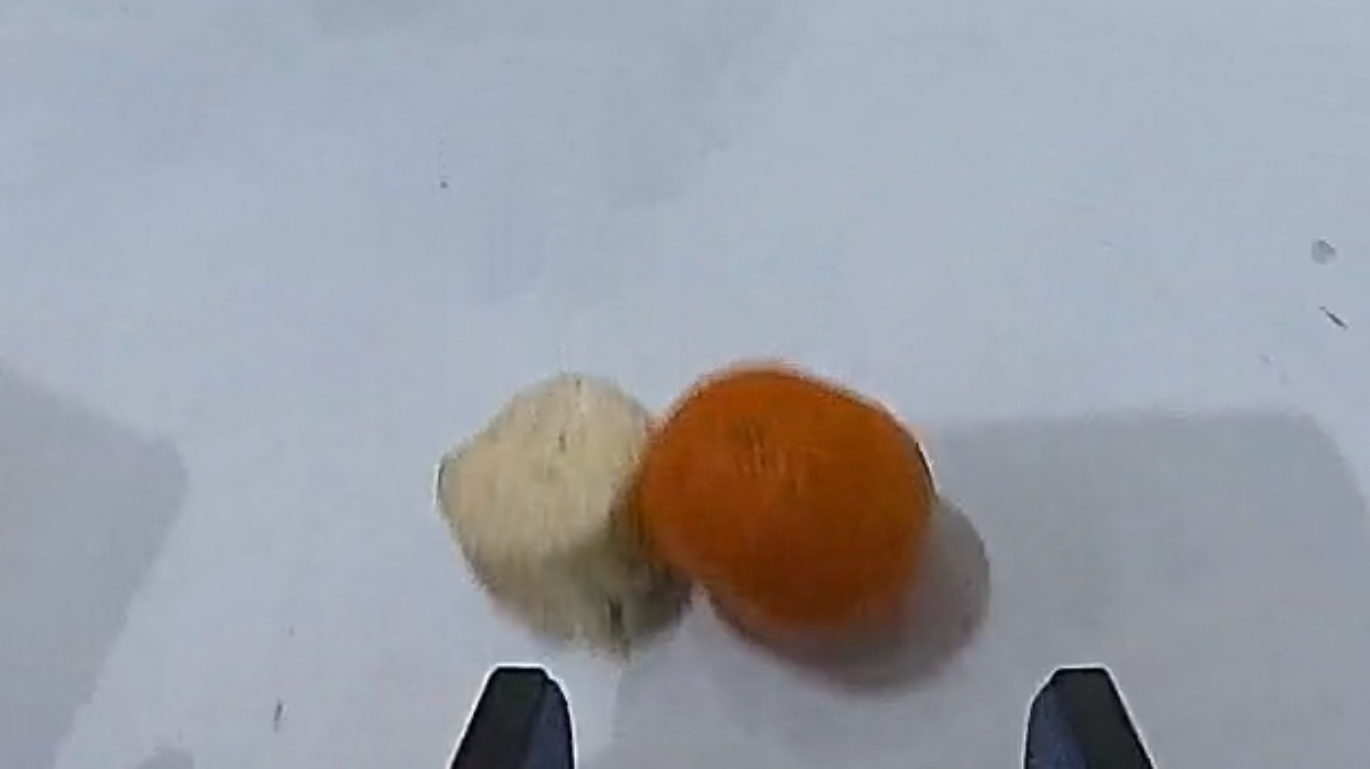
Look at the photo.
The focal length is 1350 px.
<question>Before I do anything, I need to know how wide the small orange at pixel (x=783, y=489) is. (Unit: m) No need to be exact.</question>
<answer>Around 0.03 m, I'd say.</answer>
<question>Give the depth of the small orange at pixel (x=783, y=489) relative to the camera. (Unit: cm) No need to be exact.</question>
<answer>14 cm.</answer>
